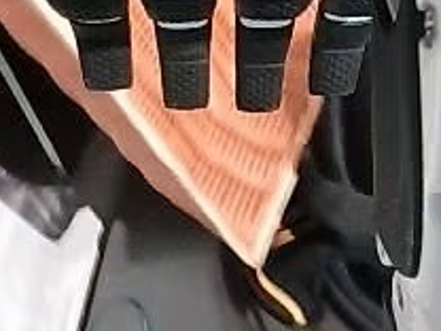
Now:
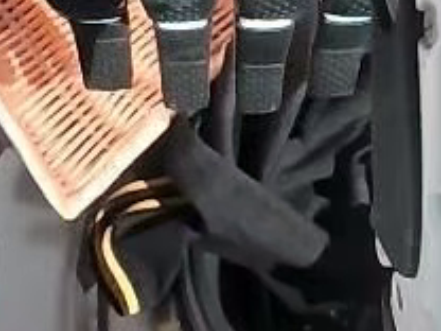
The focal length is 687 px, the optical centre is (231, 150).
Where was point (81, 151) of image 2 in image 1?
[240, 210]
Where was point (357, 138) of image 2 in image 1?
hidden
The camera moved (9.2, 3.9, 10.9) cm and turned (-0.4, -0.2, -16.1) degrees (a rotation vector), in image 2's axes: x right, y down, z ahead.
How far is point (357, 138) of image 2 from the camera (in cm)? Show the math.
In image 1: hidden, so can't triangulate
Depth by eye ~ 47.6 cm
